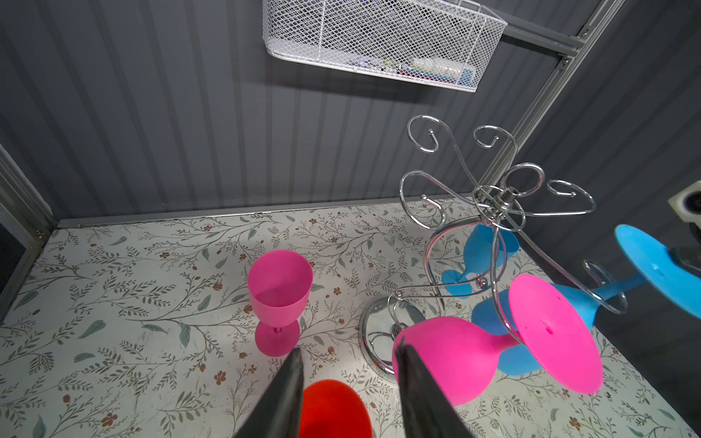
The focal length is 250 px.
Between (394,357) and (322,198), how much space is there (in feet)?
1.562

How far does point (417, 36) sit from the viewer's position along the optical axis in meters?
0.407

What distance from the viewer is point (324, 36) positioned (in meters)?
0.337

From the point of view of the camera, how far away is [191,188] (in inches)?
22.09

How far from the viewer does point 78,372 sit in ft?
1.115

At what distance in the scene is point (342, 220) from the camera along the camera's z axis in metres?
0.660

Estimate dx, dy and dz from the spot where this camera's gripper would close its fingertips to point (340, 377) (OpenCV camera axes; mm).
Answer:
(-16, 195, 313)

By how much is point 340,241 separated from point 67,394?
1.573ft

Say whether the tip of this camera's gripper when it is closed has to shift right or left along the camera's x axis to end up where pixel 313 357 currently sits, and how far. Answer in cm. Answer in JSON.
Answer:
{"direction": "left", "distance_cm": 6.2}

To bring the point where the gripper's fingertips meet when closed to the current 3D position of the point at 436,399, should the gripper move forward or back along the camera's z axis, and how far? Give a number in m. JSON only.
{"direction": "back", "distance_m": 0.027}

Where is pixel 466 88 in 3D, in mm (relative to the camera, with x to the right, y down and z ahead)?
(221, -233, 467)

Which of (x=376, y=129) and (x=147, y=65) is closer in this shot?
(x=147, y=65)

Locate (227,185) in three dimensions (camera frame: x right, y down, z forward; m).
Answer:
(-0.295, -0.076, 0.585)

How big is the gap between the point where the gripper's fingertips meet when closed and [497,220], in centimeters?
22.3

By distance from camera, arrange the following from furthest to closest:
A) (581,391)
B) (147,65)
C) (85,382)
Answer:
(147,65)
(85,382)
(581,391)

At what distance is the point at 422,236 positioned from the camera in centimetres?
68.7

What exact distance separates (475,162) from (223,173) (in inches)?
30.47

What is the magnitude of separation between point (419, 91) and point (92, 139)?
2.162 feet

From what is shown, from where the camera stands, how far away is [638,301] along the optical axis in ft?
1.897

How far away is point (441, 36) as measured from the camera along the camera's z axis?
41.5 cm

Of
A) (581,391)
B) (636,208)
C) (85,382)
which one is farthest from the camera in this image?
(636,208)

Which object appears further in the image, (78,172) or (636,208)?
(636,208)

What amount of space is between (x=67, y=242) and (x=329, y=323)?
1.669ft

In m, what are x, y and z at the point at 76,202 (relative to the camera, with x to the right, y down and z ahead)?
(-0.556, -0.033, 0.497)

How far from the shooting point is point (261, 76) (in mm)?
456

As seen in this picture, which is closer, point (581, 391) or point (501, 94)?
point (581, 391)

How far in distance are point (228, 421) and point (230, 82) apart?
509mm
